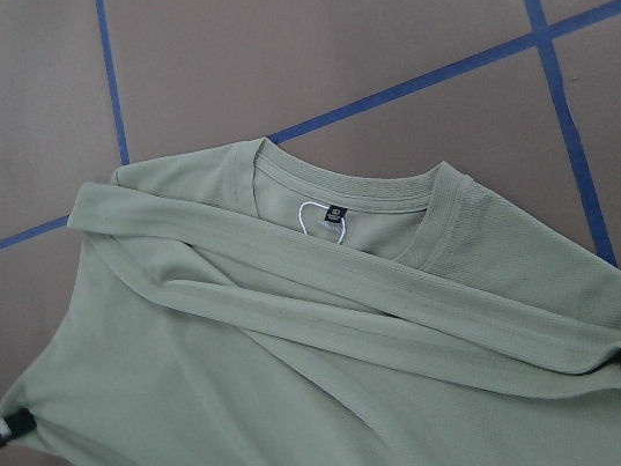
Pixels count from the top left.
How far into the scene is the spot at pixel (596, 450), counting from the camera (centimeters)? 33.4
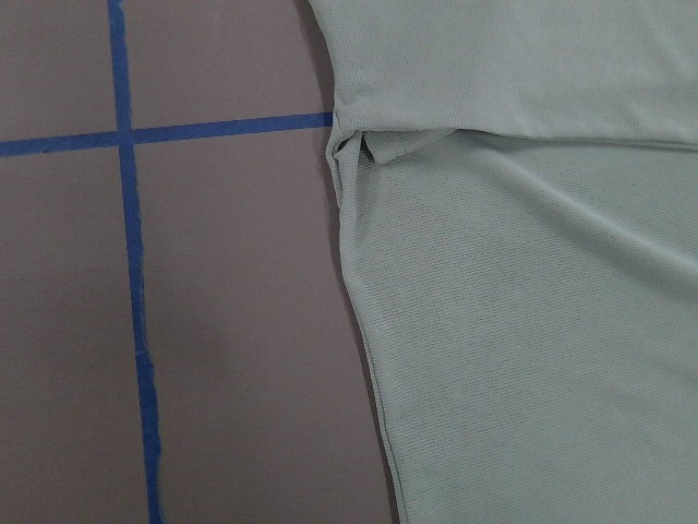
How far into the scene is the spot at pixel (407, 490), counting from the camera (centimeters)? 30.2
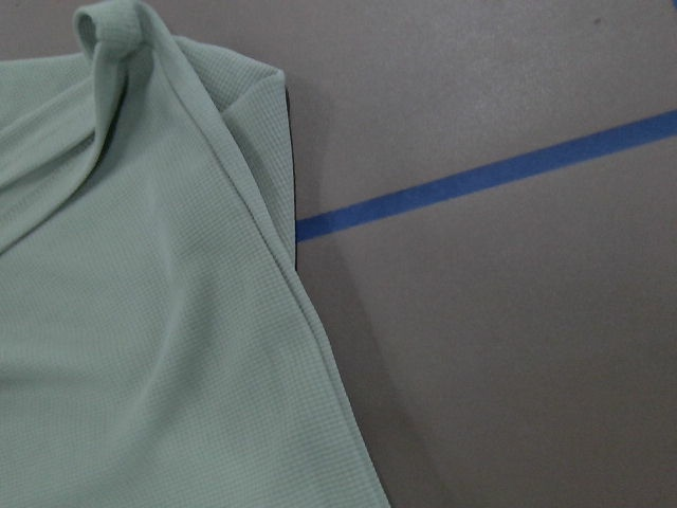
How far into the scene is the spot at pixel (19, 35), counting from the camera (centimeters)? 28.8
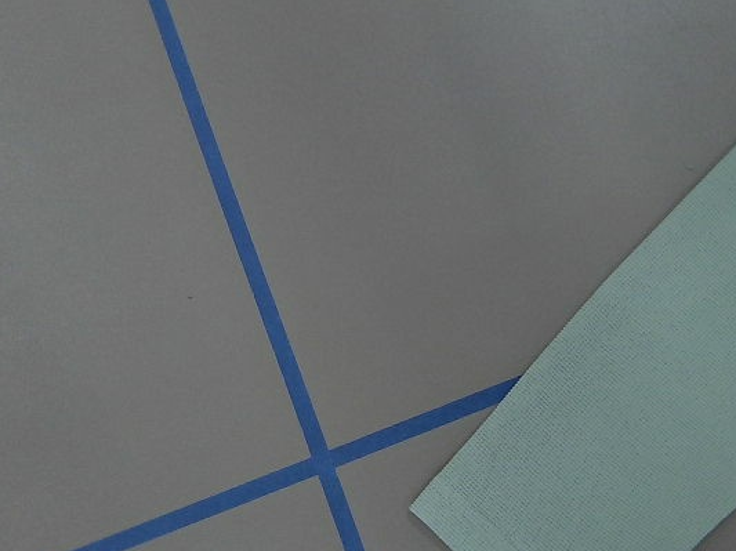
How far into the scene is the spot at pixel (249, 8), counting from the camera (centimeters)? 39.6
